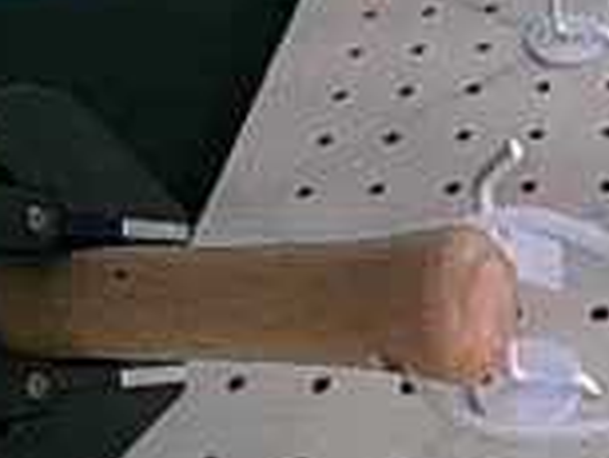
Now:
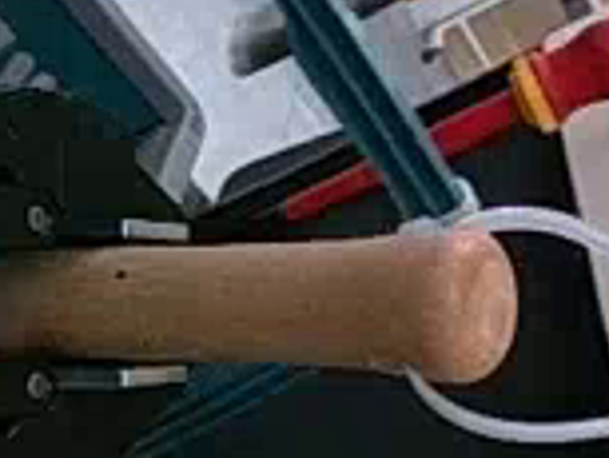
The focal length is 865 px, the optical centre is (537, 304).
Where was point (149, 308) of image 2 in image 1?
on the gripper
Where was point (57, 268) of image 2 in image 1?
on the gripper
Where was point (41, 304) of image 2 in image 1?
on the gripper
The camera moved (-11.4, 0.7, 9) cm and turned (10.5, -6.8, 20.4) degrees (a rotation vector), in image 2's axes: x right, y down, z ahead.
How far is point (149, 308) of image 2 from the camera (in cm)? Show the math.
Same point in image 1: it moves with the camera, so can't triangulate
Estimated depth ≈ 11.3 cm
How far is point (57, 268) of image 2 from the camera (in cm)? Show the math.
Same point in image 1: it moves with the camera, so can't triangulate
Estimated depth ≈ 11.7 cm
